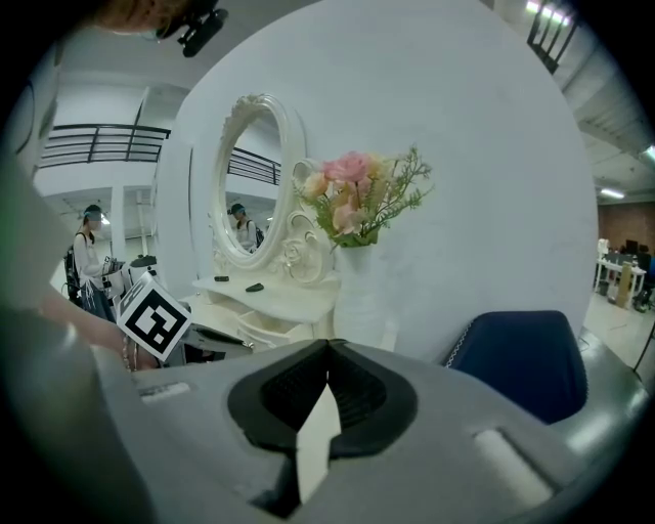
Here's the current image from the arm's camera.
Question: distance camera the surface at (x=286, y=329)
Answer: about 31.1 centimeters

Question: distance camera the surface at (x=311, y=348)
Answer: about 9.3 centimeters

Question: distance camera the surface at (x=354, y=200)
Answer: about 18.8 centimeters

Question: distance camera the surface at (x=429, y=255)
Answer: about 28.5 centimeters

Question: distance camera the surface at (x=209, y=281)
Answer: about 57.1 centimeters

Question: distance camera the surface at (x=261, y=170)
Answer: about 49.1 centimeters

